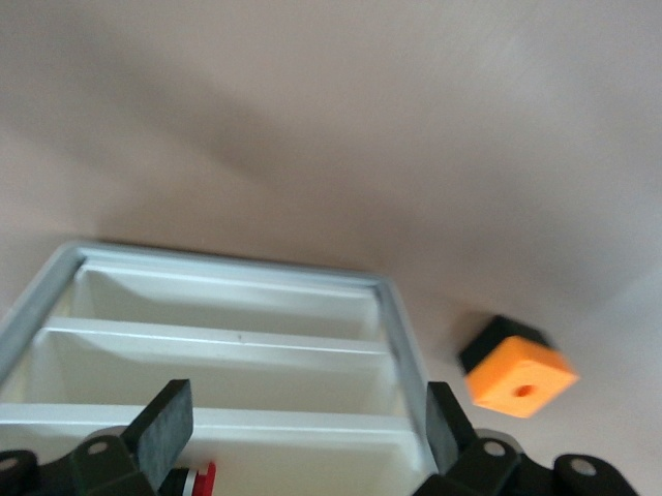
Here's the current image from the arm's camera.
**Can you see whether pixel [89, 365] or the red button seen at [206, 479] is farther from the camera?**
pixel [89, 365]

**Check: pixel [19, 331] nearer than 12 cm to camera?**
no

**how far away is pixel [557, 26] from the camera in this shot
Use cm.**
around 27.4 cm

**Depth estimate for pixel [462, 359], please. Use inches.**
around 18.0 in

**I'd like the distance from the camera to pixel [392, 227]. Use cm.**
around 35.9 cm

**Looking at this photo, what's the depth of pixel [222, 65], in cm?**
around 27.2 cm

